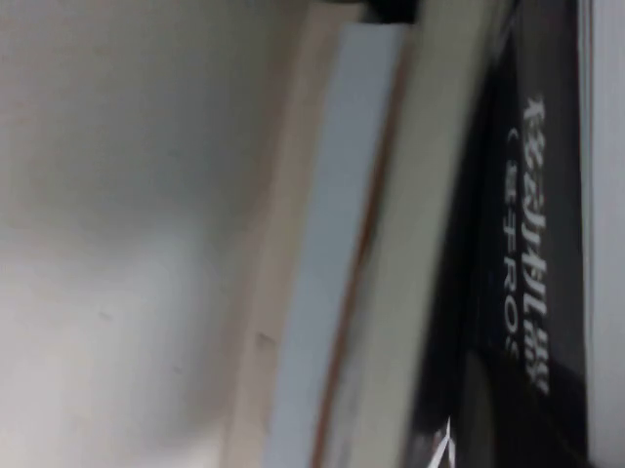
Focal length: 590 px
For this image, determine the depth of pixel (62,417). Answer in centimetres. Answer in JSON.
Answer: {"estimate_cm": 13.5}
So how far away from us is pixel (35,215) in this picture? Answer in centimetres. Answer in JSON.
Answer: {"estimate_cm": 11.8}
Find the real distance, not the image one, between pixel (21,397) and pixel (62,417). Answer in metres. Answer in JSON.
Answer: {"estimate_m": 0.014}
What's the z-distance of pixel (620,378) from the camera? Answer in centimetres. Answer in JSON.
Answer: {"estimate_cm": 8.1}
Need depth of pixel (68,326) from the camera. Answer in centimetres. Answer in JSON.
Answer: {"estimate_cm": 13.1}
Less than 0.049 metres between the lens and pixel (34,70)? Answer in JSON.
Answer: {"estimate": false}
